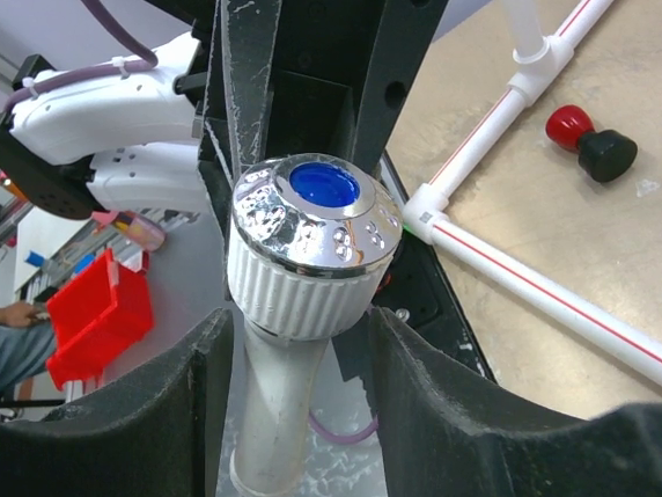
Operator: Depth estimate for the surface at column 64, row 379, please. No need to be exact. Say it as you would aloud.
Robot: seventy centimetres
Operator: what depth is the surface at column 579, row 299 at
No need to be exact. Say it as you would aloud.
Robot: thirty-nine centimetres
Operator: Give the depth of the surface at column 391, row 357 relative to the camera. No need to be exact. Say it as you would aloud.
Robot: eleven centimetres
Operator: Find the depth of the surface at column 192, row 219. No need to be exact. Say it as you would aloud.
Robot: seventy-seven centimetres
